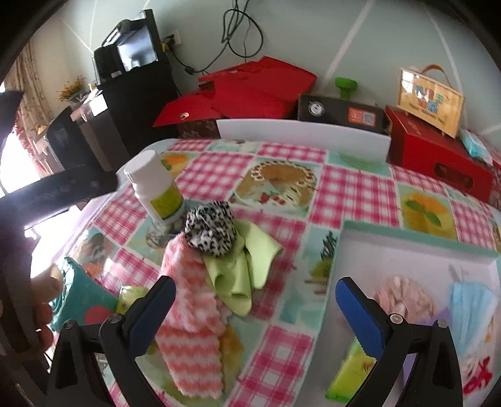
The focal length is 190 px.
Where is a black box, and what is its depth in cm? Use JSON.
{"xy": [338, 112], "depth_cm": 31.0}
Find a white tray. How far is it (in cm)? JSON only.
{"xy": [416, 243], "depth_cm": 16.0}
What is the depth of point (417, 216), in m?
0.199
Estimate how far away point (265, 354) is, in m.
0.139
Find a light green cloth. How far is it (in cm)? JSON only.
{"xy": [241, 275], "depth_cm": 16.6}
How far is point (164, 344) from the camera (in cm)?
14.2
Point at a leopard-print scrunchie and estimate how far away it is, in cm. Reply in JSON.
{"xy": [210, 232], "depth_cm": 18.3}
